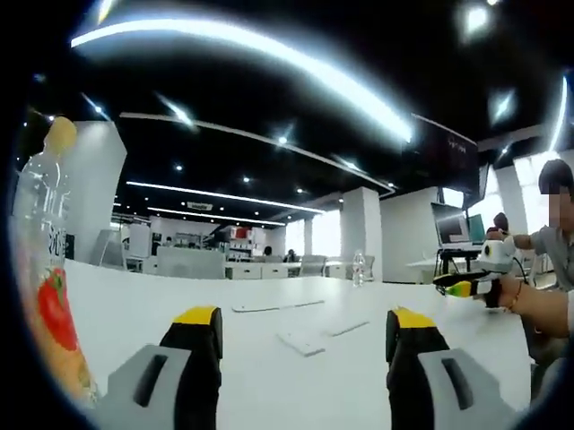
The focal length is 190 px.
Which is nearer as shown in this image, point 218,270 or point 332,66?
point 218,270

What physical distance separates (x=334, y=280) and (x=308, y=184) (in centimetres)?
371.2

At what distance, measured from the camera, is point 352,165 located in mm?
3597

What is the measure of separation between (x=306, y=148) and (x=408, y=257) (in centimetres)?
362.7

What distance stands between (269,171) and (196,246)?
11.591 feet

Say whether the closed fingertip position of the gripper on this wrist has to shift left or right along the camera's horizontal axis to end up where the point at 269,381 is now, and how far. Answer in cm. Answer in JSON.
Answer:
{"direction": "left", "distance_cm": 3.3}

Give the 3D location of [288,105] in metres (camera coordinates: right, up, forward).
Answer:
(-0.150, 1.535, 2.176)

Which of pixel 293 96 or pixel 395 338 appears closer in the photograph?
pixel 395 338

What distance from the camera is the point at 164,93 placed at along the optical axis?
1.56 metres

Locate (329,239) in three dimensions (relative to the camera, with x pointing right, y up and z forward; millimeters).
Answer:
(941, -586, 5901)

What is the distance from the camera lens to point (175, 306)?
15.04 inches

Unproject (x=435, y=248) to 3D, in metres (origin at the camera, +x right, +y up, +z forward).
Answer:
(3.241, -0.659, 3.652)

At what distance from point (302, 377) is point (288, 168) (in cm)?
393.1

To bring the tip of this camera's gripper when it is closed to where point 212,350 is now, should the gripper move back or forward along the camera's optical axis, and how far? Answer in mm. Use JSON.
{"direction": "back", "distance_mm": 60}

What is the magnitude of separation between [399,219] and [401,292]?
4.69m

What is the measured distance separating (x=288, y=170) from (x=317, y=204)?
202.4 centimetres

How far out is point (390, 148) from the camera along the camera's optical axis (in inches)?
116.41

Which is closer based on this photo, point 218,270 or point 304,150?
point 218,270

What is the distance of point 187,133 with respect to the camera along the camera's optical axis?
249.2cm

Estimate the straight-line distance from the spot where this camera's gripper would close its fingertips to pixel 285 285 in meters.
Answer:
0.82

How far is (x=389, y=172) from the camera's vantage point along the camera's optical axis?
3757 millimetres

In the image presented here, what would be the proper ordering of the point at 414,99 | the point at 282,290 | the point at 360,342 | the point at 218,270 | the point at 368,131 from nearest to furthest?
the point at 360,342
the point at 282,290
the point at 218,270
the point at 414,99
the point at 368,131

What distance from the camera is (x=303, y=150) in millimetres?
2993

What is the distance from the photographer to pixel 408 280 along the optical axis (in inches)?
159.62

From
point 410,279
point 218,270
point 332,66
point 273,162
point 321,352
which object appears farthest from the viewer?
point 410,279

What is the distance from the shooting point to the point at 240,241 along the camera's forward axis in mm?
5536

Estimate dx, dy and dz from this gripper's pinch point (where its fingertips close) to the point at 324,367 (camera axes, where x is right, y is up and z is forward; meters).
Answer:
(0.035, -0.144, 0.070)
